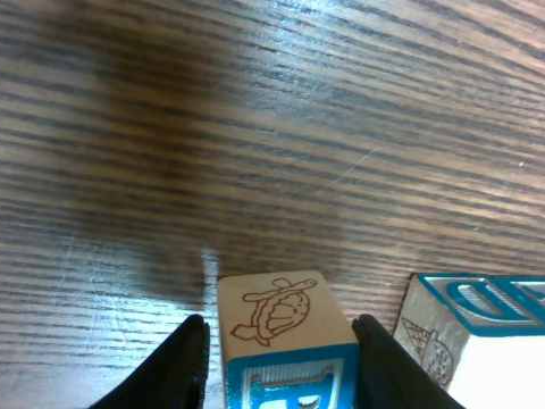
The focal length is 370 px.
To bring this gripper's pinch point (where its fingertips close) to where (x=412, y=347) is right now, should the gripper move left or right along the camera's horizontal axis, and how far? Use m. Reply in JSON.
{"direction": "right", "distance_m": 0.043}

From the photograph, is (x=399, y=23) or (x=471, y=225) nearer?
(x=399, y=23)

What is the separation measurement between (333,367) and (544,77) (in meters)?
0.10

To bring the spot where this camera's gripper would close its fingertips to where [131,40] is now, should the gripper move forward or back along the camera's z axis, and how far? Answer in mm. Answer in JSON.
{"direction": "back", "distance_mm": 17}

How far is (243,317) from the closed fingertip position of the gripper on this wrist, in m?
0.01

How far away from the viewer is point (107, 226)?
91mm

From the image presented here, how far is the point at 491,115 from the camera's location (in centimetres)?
10.0

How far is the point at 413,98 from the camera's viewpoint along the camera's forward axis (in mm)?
94

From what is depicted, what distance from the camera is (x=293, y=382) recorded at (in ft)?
0.26

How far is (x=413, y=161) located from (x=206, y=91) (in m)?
0.06

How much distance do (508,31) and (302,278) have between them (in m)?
0.08

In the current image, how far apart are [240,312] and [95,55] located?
0.214ft

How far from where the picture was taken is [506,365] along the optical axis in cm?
9.3

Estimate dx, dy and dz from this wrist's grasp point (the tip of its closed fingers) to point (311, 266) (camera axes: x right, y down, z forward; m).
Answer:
(0.012, -0.016, 0.012)

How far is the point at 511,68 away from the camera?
9.6 centimetres

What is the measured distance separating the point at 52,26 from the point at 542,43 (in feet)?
0.38

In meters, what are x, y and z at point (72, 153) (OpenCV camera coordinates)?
(-0.046, -0.011, 0.084)

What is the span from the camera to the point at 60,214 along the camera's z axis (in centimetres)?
8.8

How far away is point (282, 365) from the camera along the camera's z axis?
0.08 meters

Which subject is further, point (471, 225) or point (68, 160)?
point (471, 225)

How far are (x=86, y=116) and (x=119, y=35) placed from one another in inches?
0.74

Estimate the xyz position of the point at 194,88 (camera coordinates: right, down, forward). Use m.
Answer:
(-0.018, -0.026, 0.084)

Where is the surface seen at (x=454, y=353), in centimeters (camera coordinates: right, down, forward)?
(4.6, 3.8, 9.3)

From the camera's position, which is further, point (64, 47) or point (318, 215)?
point (318, 215)

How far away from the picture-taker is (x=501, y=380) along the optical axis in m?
0.09
